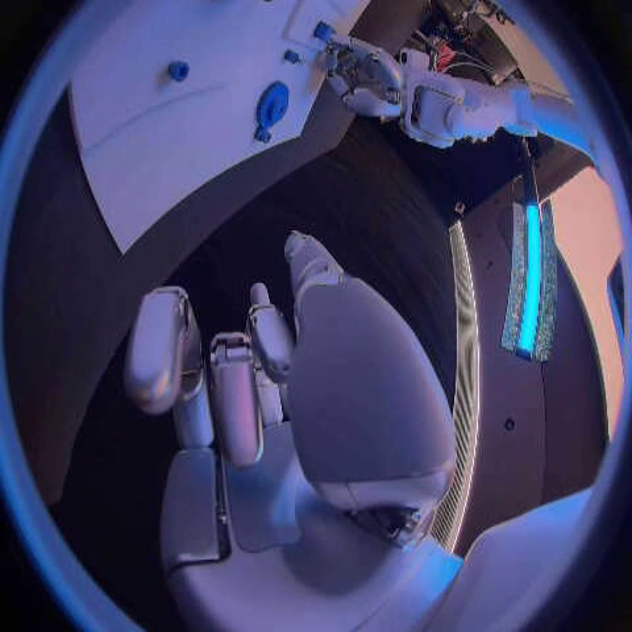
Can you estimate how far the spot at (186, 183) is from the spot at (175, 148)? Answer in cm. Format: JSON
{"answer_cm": 5.1}
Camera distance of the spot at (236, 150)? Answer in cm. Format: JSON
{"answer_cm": 20.7}
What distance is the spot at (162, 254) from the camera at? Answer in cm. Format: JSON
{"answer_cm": 20.1}
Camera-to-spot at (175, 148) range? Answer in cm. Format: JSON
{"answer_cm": 11.8}
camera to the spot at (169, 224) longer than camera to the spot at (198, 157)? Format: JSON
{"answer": true}
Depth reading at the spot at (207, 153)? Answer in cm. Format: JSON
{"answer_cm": 16.4}
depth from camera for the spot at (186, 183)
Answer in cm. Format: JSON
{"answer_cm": 16.6}
